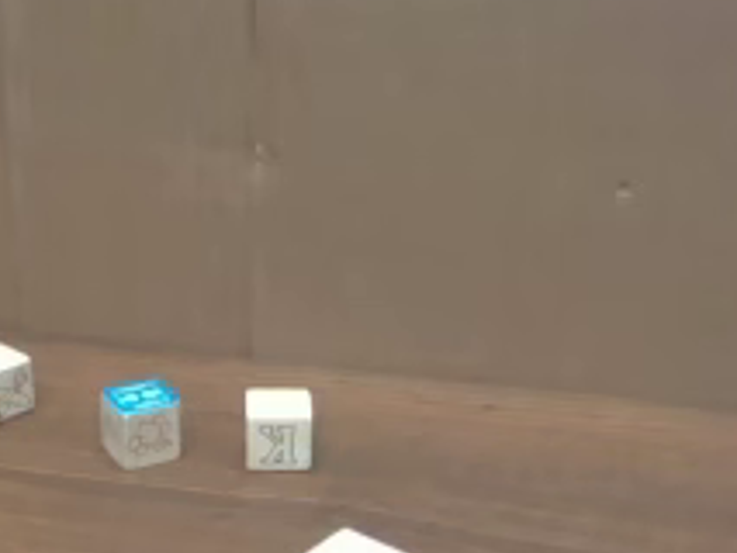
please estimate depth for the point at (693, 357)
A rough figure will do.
approx. 0.61m
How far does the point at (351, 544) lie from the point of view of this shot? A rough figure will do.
approx. 0.41m
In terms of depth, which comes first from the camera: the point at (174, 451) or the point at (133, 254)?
the point at (174, 451)
